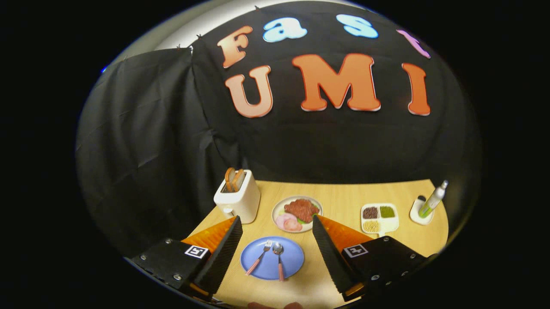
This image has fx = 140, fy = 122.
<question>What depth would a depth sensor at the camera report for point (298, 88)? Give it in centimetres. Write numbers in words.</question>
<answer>Fifty-four centimetres.</answer>
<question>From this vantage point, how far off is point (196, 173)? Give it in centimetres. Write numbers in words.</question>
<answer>Eighty-three centimetres.</answer>
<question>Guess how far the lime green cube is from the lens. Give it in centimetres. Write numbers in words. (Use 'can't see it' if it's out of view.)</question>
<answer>can't see it</answer>
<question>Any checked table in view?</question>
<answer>No.</answer>
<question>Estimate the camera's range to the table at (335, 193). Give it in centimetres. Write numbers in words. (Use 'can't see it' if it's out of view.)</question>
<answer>Fifty-nine centimetres.</answer>
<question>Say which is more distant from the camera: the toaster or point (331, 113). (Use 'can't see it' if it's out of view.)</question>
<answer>Point (331, 113).</answer>
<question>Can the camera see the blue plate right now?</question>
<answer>Yes.</answer>
